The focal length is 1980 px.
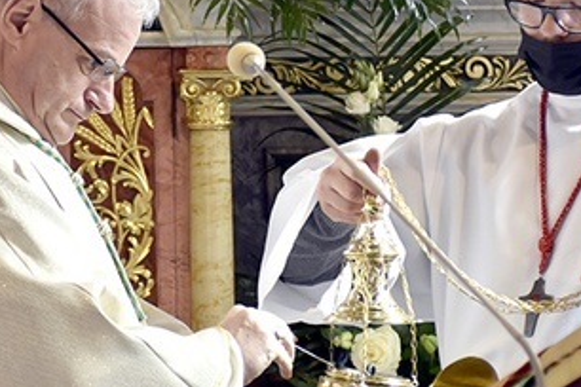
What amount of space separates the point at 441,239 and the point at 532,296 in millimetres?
444

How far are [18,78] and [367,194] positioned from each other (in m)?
0.70

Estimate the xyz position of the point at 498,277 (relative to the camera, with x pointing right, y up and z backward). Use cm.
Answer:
(46, -19, -445)

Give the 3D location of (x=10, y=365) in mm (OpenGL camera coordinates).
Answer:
(-460, -283, -3233)

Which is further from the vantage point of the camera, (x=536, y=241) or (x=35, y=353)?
(x=536, y=241)

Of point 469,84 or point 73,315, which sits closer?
point 73,315

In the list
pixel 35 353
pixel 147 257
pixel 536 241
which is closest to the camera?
pixel 35 353

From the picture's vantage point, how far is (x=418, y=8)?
558cm

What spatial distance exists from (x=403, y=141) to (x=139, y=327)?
1.50 m

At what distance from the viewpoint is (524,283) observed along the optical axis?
14.6 feet

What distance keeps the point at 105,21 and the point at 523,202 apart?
1.20 meters

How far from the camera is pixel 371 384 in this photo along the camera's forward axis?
3.61 metres

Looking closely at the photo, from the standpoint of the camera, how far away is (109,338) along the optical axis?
10.7 feet

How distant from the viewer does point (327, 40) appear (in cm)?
572

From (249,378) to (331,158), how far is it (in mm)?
936

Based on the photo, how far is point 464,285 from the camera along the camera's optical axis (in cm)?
358

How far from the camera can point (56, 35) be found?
372cm

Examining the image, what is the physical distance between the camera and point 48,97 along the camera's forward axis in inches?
147

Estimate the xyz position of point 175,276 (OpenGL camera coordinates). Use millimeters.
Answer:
(-325, -234, -5581)

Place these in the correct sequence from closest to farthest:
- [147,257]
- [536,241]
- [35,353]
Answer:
[35,353] → [536,241] → [147,257]

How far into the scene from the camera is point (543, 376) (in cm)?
229

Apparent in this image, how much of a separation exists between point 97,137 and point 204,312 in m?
0.58
